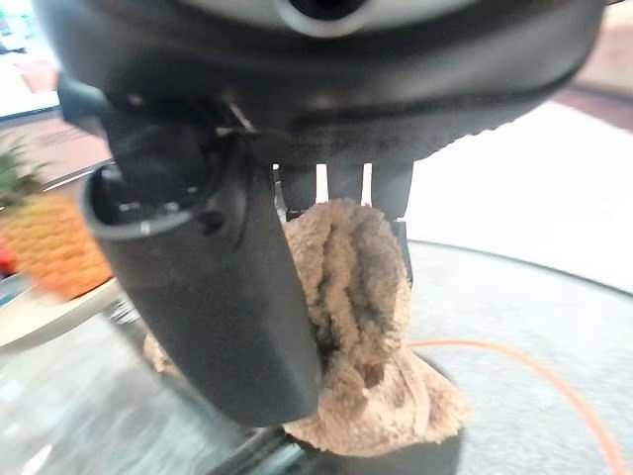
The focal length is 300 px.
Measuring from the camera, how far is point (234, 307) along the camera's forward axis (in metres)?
0.061

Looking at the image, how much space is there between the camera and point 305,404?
78mm

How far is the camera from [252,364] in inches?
2.73

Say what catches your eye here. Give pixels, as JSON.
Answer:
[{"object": "thin orange cord", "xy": [551, 375]}, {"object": "cloth", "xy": [358, 296]}]

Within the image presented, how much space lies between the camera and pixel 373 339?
0.079 metres

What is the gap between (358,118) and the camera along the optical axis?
53 millimetres

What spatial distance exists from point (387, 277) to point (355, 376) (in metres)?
0.029

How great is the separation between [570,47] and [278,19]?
0.045 m

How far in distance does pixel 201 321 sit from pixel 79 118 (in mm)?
42

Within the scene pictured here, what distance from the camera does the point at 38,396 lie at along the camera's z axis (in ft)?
0.804

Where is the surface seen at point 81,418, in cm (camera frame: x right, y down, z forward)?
(-16.9, 12.2, 21.1)

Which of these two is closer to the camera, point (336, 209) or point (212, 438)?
point (336, 209)

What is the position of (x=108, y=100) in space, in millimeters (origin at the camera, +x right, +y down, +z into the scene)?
(-35, -25, 50)

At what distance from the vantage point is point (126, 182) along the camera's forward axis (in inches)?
2.19

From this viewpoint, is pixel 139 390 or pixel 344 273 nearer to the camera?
pixel 344 273

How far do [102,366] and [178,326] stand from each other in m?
0.253

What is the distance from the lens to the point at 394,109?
0.052 m

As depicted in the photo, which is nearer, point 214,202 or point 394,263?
point 214,202
